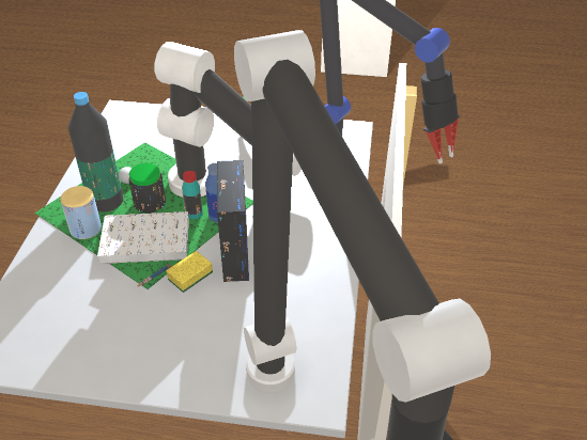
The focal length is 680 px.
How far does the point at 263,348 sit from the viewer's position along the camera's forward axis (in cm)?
124.0

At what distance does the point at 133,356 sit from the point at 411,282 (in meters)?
0.890

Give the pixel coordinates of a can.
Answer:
(80, 211)

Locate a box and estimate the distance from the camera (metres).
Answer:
[232,220], 1.397 metres

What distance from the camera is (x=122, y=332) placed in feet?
4.660

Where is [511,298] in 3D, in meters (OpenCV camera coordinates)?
(0.853, 0.308, 2.680)

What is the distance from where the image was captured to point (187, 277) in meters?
1.492

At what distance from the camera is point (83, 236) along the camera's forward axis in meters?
1.604

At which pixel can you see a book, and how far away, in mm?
(143, 237), 1584 mm

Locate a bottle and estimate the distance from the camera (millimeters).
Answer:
(94, 154), 1563 millimeters

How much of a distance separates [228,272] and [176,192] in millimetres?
322

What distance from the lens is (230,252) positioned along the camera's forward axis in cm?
146.1

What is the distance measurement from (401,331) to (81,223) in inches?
45.16

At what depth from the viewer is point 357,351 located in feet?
8.169

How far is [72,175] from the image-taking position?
5.873ft

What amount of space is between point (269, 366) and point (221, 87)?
653mm

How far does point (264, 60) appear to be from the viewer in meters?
0.792

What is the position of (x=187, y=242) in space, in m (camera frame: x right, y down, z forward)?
(-0.250, 0.054, 1.607)
